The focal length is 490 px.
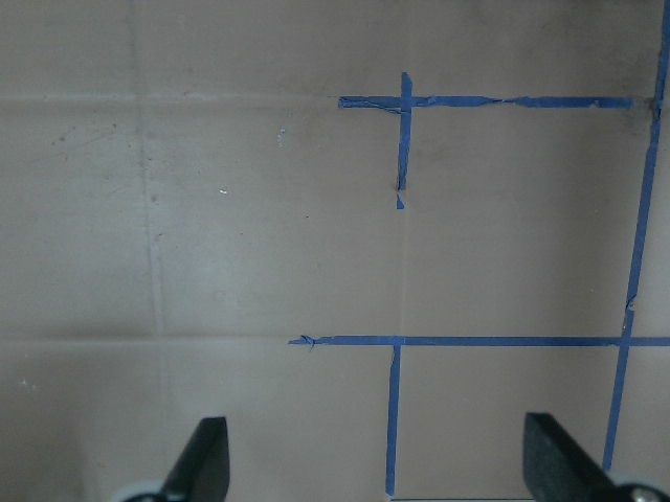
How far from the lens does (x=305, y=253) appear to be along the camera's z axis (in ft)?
1.605

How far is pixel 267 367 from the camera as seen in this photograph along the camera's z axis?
516 mm

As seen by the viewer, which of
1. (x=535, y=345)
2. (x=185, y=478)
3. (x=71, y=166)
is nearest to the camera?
(x=185, y=478)

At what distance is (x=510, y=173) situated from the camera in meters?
0.471

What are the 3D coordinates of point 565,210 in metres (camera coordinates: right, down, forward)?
(0.225, -0.040, 0.479)

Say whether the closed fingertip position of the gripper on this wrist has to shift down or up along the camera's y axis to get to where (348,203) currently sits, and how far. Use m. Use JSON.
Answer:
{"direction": "up", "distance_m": 0.104}

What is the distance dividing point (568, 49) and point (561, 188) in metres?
0.128

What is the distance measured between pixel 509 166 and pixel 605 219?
11.2 cm

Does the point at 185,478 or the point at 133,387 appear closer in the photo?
the point at 185,478

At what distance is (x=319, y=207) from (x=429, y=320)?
163 mm

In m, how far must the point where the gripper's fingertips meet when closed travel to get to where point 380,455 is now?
0.415

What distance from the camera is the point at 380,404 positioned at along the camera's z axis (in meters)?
0.524

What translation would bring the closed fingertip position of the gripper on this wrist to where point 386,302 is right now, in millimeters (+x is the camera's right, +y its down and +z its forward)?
(39, -4, 340)

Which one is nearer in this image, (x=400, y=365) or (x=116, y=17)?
(x=116, y=17)

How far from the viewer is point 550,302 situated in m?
0.499

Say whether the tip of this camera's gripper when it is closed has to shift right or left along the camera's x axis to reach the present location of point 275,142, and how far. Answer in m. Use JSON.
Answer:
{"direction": "left", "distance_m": 0.070}

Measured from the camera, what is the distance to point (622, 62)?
0.449 m

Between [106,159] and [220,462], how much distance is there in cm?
41.1

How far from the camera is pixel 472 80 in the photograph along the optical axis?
453 mm

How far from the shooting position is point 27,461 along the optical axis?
542 mm

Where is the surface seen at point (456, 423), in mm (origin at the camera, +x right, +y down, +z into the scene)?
(130, 187, 529)

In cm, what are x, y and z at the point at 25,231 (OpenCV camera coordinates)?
(-31.1, -1.9, 48.5)

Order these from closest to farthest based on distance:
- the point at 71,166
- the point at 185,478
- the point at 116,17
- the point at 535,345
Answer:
the point at 185,478
the point at 116,17
the point at 71,166
the point at 535,345

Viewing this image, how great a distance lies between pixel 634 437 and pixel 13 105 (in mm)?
726

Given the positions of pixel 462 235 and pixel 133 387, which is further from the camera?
pixel 133 387

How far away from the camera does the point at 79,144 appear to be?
1.530ft

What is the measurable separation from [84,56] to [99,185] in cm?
11.9
